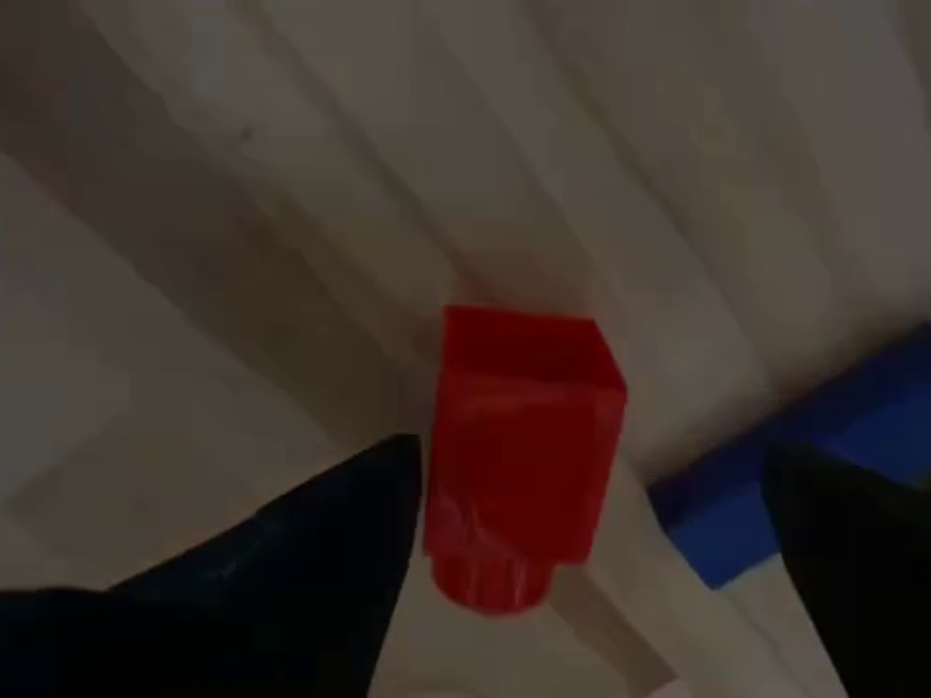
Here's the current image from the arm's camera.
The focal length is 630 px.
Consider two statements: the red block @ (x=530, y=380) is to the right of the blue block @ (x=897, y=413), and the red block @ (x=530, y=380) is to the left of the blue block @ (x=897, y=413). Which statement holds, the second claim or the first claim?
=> The second claim.
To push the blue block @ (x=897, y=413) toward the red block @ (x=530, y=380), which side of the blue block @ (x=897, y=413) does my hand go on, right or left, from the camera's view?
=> Right.
